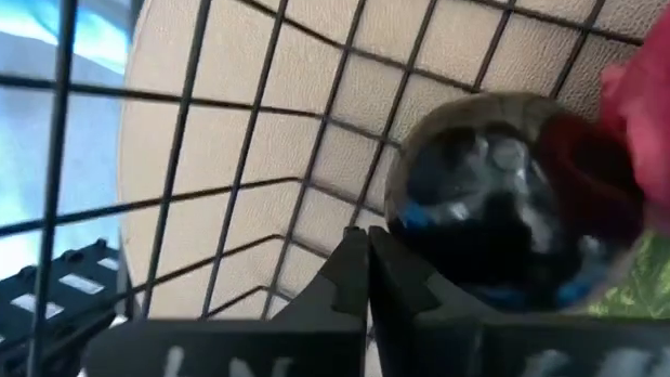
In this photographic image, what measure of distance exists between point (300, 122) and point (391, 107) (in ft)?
0.123

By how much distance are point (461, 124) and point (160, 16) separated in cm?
13.6

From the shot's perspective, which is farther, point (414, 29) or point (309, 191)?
point (309, 191)

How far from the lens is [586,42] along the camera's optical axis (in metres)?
0.115

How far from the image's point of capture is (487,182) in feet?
0.290

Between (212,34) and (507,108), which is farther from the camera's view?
(212,34)

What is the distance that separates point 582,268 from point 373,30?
103mm

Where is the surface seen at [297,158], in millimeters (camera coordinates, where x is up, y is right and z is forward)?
(13, -16, 148)

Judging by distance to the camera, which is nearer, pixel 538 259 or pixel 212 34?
pixel 538 259

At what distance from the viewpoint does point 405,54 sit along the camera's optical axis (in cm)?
13.2

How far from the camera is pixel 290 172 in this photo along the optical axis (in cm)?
14.9

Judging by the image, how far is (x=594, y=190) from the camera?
0.087 m

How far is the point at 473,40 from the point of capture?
12.5cm

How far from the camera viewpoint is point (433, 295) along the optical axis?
0.211ft

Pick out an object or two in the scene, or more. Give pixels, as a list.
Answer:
- dragon fruit (641, 111)

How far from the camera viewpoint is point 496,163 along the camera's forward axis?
8.8 cm

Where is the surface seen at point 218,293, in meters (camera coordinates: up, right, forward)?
(-0.051, -0.058, 0.170)
